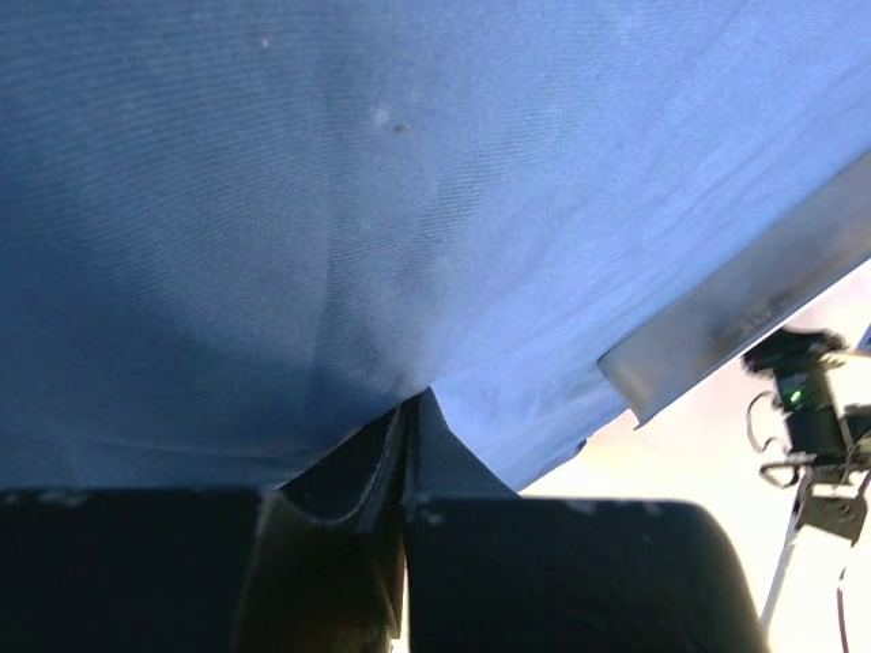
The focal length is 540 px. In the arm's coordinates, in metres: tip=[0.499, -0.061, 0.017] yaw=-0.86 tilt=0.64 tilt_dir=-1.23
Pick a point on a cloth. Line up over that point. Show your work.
Cloth: pixel (286, 216)
Going straight down, the gripper lands at: (414, 393)
Offset right in the picture ≈ -0.016 m
Offset up in the picture ≈ 0.093 m
Picture right, in the arm's axes = (cos(yaw), sin(yaw)) = (cos(-0.86), sin(-0.86)) = (0.652, -0.758)
Picture up, in the arm's axes = (-sin(yaw), cos(yaw)) = (0.758, 0.652)
Move = offset right × picture right + offset up × picture up = -0.016 × (0.652, -0.758) + 0.093 × (0.758, 0.652) = (0.060, 0.073) m
Target = tip + move = (0.499, -0.061) + (0.060, 0.073) = (0.559, 0.012) m
Length of the move = √(0.060² + 0.073²) = 0.094 m
Lined up before moving (within 0.02 m)? 0.094 ≥ 0.02, so no
